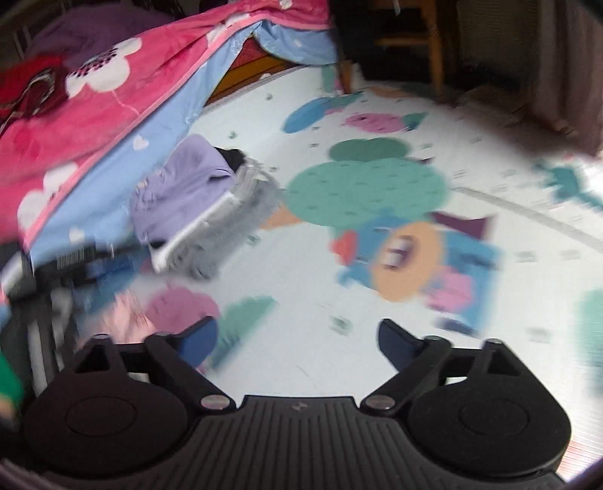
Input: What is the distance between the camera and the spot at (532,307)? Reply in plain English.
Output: The range from the camera to the spot at (532,307) is 0.304 metres.
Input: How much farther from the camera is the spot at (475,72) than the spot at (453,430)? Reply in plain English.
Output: Taking the spot at (453,430) as the reference, the spot at (475,72) is farther away by 0.752 metres.
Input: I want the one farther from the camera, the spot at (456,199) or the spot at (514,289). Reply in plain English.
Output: In terms of distance to the camera, between the spot at (456,199) and the spot at (514,289) the larger belongs to the spot at (456,199).
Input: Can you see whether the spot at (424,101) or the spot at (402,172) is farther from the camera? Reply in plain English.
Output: Checking the spot at (424,101) against the spot at (402,172), the farther from the camera turns out to be the spot at (424,101).
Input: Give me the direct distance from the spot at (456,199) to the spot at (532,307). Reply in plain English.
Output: Between the spot at (456,199) and the spot at (532,307), the distance is 0.254 metres.
